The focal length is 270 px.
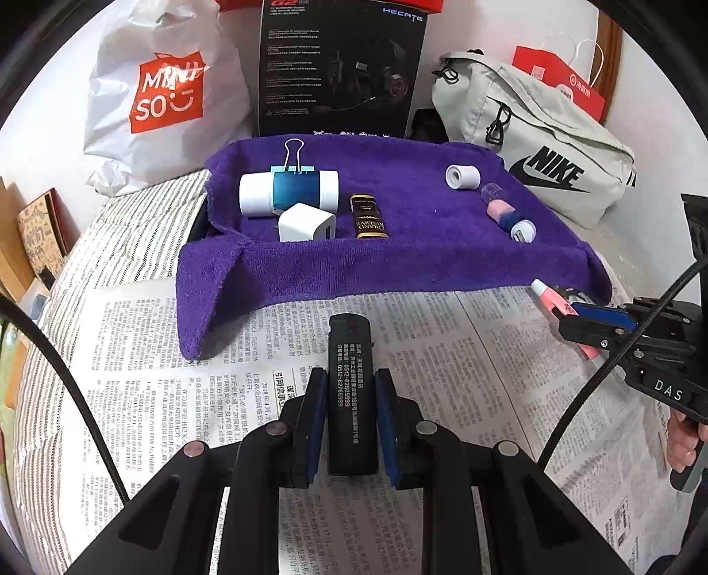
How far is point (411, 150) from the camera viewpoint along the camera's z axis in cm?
28.2

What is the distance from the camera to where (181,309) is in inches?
4.75

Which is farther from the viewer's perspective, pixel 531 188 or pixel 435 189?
pixel 531 188

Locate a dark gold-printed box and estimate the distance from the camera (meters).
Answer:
[370,217], 0.196 meters

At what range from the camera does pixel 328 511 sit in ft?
0.29

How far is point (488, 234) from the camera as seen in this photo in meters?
0.22

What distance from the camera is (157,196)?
0.23 meters

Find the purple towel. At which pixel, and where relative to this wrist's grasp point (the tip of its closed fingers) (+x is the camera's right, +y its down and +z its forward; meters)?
(398, 270), offset (0.029, -0.056, 0.024)

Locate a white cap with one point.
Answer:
[463,177]

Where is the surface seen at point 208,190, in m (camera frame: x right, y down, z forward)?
(-0.104, -0.086, 0.168)

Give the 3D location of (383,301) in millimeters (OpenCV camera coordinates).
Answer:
(21, -4, 166)

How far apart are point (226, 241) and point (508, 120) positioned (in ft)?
1.21

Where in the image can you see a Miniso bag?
[164,93]

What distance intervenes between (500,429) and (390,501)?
6.9cm

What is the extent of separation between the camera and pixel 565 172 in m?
0.26

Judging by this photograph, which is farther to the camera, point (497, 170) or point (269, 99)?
point (497, 170)

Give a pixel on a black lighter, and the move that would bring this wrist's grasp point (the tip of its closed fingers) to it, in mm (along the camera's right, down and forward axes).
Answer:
(352, 389), offset (2, 1, -18)

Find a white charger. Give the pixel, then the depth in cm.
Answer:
(308,224), 15.9 cm

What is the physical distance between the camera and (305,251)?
13.6 centimetres

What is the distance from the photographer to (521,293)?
185 mm

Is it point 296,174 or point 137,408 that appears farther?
point 296,174

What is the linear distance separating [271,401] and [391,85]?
1.263ft

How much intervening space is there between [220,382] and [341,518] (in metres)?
0.09
